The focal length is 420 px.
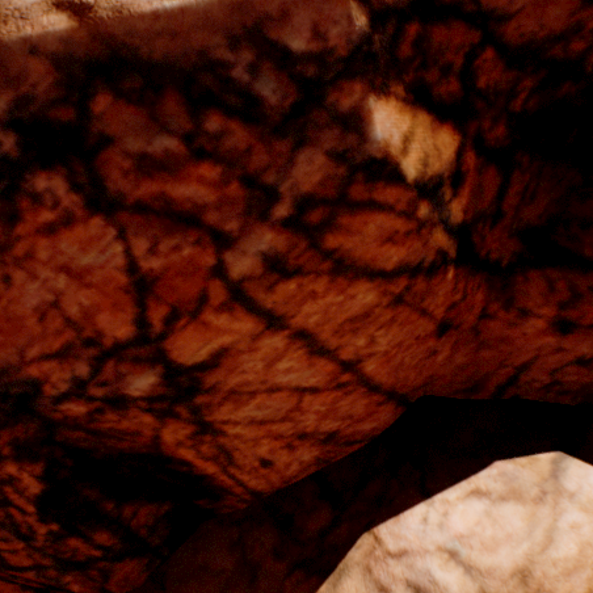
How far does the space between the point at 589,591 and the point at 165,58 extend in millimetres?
4671

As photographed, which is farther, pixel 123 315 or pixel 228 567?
pixel 228 567

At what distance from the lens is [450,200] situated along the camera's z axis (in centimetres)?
351

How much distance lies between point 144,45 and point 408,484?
4.37 metres

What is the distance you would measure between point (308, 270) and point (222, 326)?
0.81 m

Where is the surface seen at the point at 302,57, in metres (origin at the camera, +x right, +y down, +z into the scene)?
(0.03, -1.63, 2.91)

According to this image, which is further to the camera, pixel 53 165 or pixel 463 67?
pixel 463 67

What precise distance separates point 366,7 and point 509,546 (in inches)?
164

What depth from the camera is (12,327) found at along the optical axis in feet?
10.6

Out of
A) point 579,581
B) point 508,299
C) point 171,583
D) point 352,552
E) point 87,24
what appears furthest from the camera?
point 171,583

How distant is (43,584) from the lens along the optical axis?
5.39 m

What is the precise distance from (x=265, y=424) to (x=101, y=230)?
229cm

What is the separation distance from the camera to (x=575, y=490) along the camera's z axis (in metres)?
3.59

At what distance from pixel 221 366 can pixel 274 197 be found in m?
1.46

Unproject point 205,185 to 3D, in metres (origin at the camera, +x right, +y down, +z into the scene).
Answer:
(-0.68, -0.81, 3.06)

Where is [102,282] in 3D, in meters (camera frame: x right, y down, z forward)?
(-1.52, -0.11, 3.17)

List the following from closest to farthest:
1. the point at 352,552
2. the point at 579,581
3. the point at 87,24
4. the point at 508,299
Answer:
the point at 87,24 → the point at 579,581 → the point at 352,552 → the point at 508,299

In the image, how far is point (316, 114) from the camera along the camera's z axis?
9.77 feet

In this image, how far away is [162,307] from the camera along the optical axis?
10.7 feet

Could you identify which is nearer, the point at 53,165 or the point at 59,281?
the point at 53,165

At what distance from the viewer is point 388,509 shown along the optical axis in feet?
13.5

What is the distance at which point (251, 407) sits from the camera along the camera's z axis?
12.6 feet

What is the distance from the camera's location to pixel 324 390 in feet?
12.9
